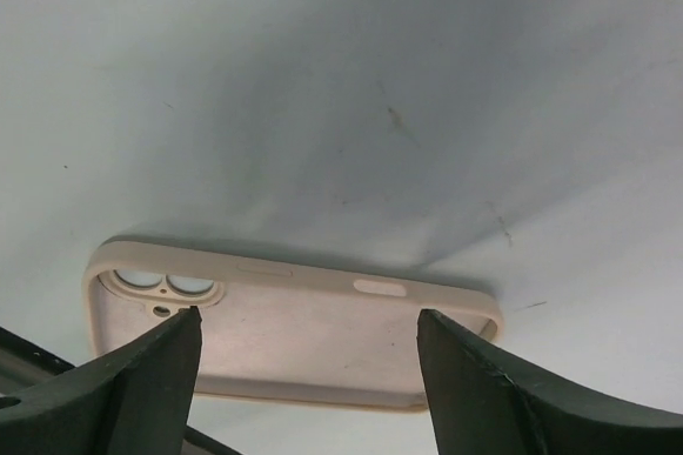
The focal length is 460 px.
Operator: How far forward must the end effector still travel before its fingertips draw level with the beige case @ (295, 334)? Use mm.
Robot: About 7mm
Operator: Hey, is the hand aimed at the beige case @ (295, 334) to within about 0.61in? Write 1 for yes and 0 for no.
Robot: 0
